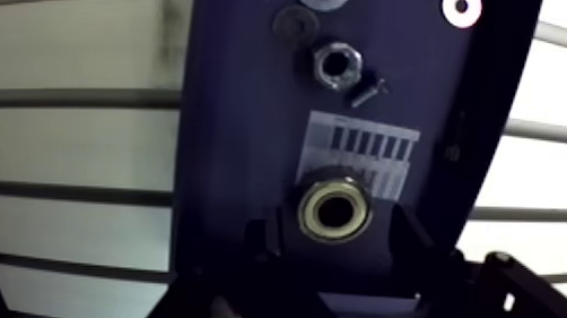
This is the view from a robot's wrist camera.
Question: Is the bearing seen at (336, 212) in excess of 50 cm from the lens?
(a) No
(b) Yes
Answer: (a)

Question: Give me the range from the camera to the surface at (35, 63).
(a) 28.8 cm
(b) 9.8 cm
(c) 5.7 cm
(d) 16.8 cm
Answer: (d)

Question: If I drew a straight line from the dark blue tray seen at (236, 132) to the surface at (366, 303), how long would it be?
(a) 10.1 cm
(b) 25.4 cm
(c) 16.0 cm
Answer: (a)

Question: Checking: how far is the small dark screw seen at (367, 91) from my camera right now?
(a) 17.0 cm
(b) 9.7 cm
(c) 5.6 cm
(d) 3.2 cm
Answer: (a)

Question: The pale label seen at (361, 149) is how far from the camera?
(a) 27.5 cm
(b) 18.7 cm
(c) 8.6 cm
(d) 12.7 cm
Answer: (b)

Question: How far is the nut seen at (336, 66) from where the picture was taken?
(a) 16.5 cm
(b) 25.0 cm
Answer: (a)

